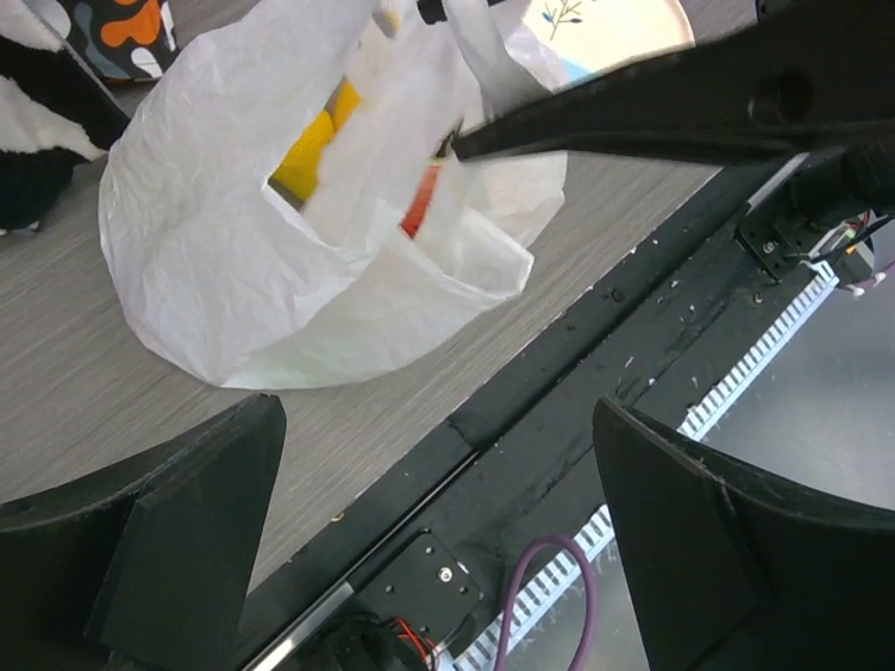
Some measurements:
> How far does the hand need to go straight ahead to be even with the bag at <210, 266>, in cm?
About 11.9 centimeters
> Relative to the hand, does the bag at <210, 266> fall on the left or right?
Left
